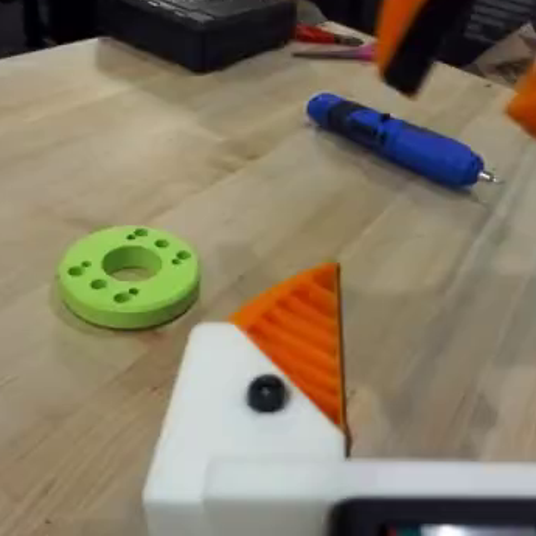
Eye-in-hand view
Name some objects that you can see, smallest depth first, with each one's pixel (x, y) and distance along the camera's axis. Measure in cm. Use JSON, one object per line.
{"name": "green round disc", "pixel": [128, 277], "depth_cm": 39.4}
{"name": "blue electric screwdriver", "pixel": [445, 160], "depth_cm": 57.4}

